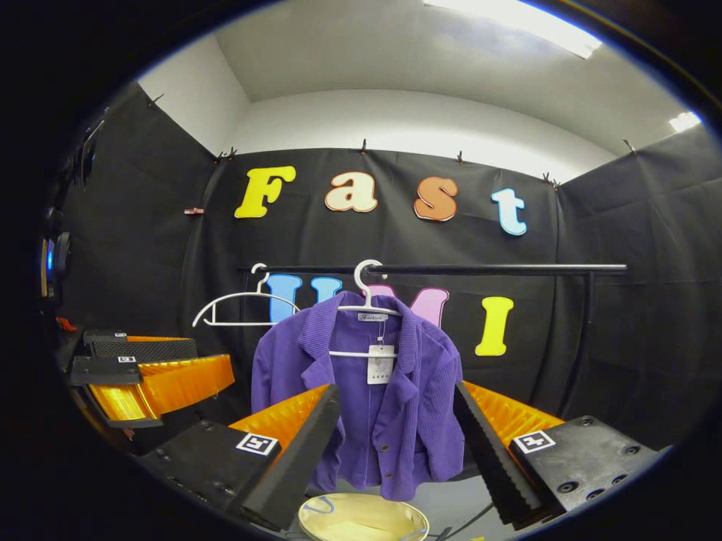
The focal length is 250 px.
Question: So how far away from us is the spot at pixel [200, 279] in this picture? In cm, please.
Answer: 94.0 cm.

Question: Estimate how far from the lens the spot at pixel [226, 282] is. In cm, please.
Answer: 95.0 cm.

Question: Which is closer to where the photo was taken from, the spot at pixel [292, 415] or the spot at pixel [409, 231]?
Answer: The spot at pixel [292, 415].

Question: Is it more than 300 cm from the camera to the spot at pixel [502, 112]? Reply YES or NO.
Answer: NO.

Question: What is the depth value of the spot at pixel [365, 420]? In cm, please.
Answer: 39.9 cm.

